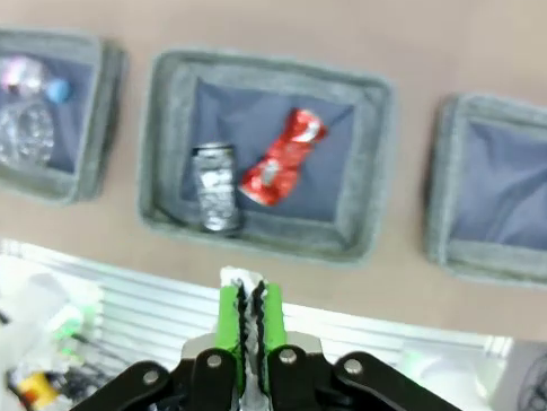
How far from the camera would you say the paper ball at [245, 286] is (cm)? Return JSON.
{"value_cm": 14.4}
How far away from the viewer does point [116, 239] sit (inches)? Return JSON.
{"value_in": 22.3}
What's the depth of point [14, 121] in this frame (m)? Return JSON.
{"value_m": 0.518}
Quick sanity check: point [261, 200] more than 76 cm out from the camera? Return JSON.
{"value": false}
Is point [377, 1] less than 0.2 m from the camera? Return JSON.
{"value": false}
